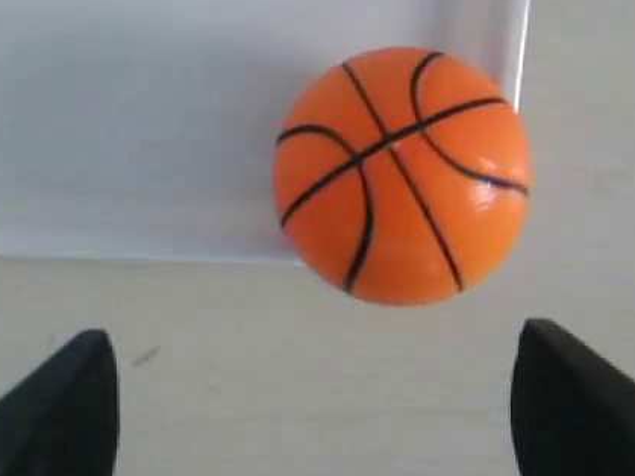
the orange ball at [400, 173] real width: 56 mm
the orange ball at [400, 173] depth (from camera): 149 mm
